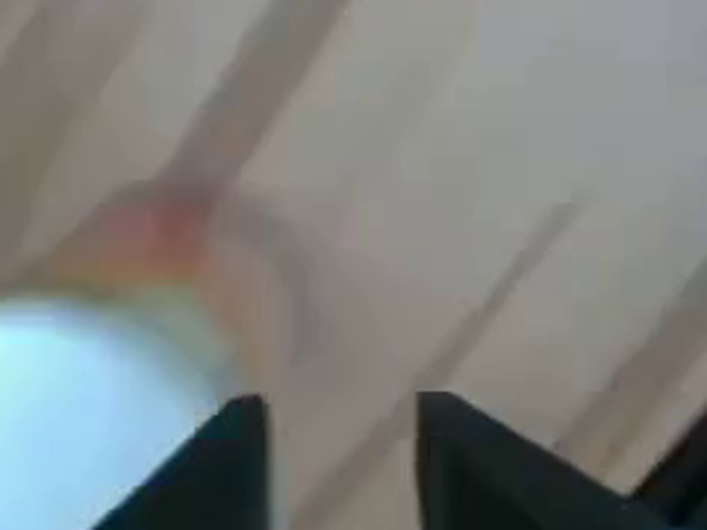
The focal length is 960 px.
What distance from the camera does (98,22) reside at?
0.229 m

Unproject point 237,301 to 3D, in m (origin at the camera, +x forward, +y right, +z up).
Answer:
(0.244, -0.031, -0.010)

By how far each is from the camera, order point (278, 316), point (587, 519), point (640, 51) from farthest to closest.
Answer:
1. point (278, 316)
2. point (640, 51)
3. point (587, 519)

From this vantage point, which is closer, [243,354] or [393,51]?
[393,51]

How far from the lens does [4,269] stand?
24.6 cm

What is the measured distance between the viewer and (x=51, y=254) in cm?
24.4

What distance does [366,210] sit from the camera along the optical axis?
23.7 cm

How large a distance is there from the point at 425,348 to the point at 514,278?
0.093 ft

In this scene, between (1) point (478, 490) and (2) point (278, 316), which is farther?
(2) point (278, 316)

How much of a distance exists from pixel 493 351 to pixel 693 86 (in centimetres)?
7.7

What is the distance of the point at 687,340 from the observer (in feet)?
0.788

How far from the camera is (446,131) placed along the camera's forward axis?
0.757 feet

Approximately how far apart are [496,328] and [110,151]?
0.349ft

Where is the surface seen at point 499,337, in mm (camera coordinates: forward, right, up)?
(243, 35, -18)

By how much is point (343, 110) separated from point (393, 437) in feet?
0.281

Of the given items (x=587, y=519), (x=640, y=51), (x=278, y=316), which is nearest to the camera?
(x=587, y=519)

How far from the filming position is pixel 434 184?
234 millimetres

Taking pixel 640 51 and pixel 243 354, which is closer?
pixel 640 51

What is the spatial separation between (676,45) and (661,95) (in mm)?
11

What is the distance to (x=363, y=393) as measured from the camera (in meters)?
0.249

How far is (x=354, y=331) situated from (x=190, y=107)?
0.070m

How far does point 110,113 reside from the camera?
0.234 metres

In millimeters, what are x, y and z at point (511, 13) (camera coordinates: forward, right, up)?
(224, 35, 58)
